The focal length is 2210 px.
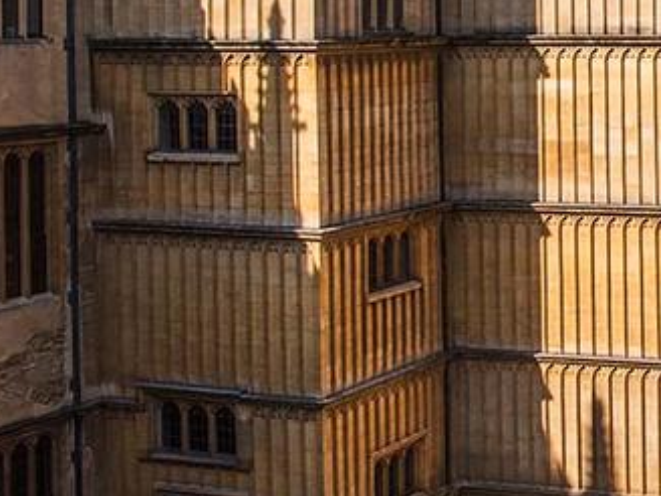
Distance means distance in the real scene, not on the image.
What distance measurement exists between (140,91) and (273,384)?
366 centimetres

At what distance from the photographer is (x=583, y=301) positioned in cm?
2714

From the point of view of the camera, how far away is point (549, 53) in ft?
88.2

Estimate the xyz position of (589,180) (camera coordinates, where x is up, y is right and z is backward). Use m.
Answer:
(0.82, 3.11, -26.90)

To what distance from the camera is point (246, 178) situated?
2548cm

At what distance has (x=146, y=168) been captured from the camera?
26.2m

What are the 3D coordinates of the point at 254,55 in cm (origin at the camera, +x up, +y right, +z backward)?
(213, -79, -2515)

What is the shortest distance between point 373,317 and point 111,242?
3082 millimetres

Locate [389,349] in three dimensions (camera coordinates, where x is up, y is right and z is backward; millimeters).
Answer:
(-1204, 721, -26649)

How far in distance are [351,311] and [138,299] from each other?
250cm

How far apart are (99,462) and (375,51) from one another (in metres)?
5.77

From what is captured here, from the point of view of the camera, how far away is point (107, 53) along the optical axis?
26223mm

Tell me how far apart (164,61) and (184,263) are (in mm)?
2288

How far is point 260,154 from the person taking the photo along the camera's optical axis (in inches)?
996

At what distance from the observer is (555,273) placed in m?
27.3

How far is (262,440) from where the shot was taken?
25718 millimetres

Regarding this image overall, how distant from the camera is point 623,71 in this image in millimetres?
26512
